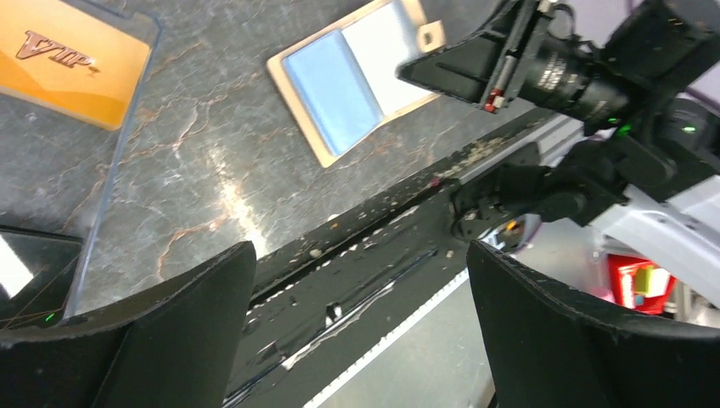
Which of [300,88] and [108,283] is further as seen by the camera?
[300,88]

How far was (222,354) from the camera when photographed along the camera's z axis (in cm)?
11.4

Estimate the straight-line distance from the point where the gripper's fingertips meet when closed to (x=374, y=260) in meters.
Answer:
0.240

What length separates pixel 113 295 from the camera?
0.830 ft

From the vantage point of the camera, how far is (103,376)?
6.3 centimetres

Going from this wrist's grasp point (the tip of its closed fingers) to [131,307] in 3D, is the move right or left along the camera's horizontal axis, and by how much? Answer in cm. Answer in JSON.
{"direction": "left", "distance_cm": 5.2}

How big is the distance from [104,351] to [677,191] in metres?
0.407

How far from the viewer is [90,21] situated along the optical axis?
0.203 meters

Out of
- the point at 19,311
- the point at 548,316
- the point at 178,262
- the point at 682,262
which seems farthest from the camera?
the point at 682,262

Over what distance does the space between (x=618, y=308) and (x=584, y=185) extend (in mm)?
337

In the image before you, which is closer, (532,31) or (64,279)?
(64,279)

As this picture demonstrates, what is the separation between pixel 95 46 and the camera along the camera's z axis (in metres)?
0.205

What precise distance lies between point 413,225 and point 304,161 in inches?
5.94

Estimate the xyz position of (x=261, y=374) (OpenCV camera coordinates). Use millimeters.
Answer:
(-92, 148, 321)

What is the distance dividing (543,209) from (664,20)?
215 millimetres

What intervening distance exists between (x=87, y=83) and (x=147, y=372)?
199mm

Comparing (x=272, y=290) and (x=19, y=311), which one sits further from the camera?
(x=272, y=290)

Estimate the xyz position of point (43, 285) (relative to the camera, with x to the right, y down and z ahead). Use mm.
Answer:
(-174, 43, 196)

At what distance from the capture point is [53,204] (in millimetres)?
229

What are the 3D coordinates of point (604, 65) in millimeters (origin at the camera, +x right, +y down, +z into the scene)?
(192, -113, 294)

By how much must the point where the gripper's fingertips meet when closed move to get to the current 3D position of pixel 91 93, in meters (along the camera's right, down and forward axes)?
(-0.154, -0.082, 0.057)

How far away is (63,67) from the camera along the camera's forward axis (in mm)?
198

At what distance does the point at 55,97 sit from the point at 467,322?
47.3cm

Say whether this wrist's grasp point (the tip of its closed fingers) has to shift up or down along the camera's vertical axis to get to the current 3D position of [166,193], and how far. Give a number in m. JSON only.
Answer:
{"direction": "up", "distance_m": 0.027}

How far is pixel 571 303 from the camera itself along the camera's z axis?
85 millimetres

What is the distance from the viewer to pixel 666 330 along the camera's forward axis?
6.3 centimetres

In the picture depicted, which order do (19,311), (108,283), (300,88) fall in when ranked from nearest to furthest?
(19,311) < (108,283) < (300,88)
